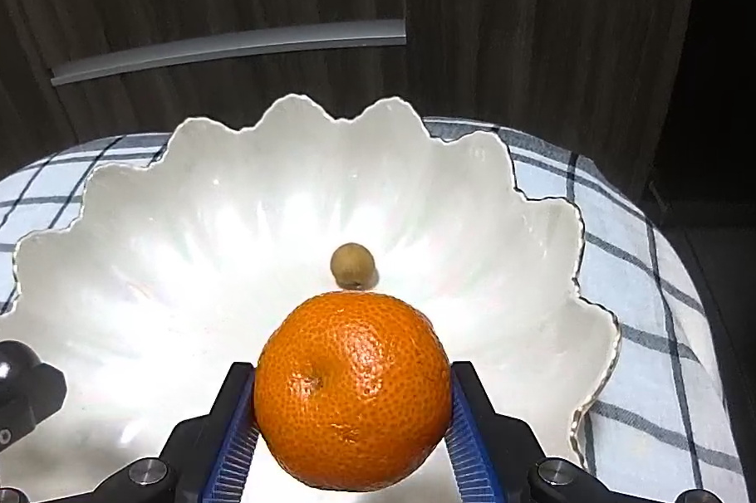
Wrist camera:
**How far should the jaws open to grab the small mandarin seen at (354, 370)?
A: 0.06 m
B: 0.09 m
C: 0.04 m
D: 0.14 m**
C

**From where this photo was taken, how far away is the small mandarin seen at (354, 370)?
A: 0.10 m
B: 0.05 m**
A

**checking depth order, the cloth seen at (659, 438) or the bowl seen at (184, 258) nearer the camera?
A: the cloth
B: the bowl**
A

